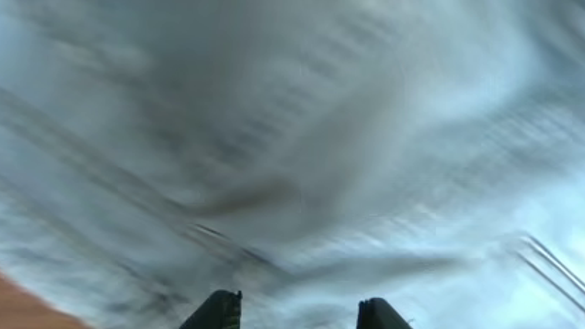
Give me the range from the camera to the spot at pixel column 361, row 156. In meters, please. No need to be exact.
0.20 meters.
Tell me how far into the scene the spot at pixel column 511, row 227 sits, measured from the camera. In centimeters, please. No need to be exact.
21 centimeters.
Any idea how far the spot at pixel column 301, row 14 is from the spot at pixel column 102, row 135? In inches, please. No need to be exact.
4 inches.
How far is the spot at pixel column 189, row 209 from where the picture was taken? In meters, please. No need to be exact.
0.21 meters.
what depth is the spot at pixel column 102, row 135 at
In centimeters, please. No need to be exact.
19 centimeters.
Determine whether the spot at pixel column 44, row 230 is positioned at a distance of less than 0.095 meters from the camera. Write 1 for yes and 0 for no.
0
